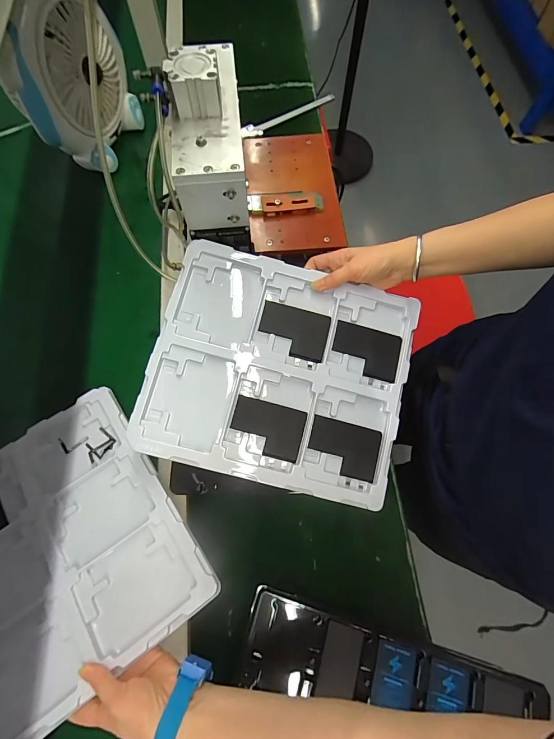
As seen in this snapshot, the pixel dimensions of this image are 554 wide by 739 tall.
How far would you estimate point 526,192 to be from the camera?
1.83 metres

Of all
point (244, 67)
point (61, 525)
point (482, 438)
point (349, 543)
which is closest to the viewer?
point (482, 438)

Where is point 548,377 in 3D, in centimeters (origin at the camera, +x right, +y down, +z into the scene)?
(16.0, 0.5, 21.0)

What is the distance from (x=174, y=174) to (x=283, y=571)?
50.0cm

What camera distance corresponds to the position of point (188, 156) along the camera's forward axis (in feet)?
1.30

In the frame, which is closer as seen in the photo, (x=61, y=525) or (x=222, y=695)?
(x=222, y=695)

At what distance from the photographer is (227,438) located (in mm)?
433

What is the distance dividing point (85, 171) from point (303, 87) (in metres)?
0.52

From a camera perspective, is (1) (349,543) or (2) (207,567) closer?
(2) (207,567)

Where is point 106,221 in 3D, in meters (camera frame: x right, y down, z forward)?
(-0.325, -0.284, 0.681)

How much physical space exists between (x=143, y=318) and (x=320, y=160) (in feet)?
1.27

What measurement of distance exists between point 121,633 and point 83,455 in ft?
0.71

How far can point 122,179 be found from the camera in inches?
28.24

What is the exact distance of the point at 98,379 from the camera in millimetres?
593

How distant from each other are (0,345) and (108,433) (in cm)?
27.3

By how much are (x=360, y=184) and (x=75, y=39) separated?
1.52 metres

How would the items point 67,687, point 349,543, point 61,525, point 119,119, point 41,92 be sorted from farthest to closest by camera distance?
1. point 119,119
2. point 41,92
3. point 349,543
4. point 61,525
5. point 67,687

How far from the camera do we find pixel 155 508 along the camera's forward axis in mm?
437

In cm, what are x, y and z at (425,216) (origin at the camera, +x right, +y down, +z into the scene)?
(84.6, -87.2, 203.1)

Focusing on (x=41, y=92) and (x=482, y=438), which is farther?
(x=41, y=92)

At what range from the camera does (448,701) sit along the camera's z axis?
1.264 ft

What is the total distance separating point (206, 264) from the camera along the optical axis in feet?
1.53

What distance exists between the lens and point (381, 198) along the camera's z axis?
193.3 cm
